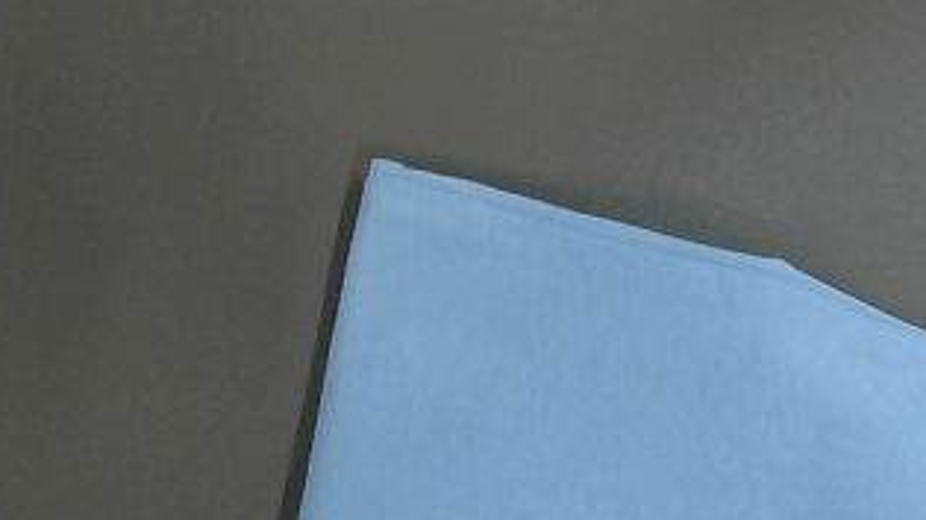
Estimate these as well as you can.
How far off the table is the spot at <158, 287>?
Its height is 0.0 centimeters.

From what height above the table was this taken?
The camera is at 27.5 centimeters.

